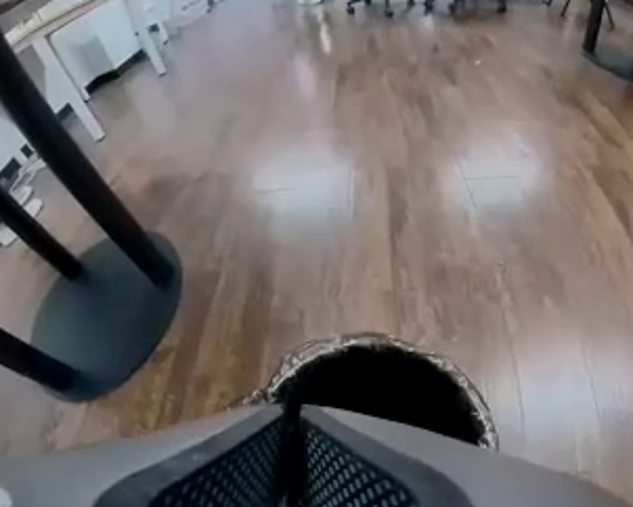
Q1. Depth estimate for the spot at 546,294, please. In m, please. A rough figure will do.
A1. 0.61 m.

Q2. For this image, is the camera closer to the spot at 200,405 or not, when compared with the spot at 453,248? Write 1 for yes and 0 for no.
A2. 1

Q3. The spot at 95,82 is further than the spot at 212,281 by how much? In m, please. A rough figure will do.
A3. 1.58 m.

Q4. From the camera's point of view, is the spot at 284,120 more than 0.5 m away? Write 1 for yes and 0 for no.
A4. 1

